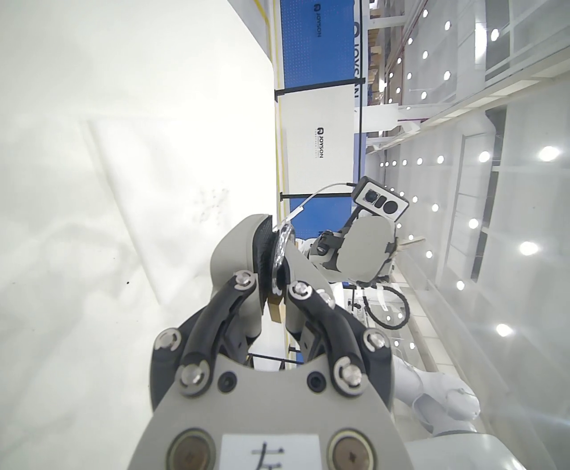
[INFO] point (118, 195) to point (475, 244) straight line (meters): 6.727
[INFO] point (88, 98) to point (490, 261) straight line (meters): 6.516
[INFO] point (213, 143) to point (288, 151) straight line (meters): 2.904
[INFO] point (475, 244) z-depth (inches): 189.6
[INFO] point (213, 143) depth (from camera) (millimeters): 330
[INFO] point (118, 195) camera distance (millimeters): 188
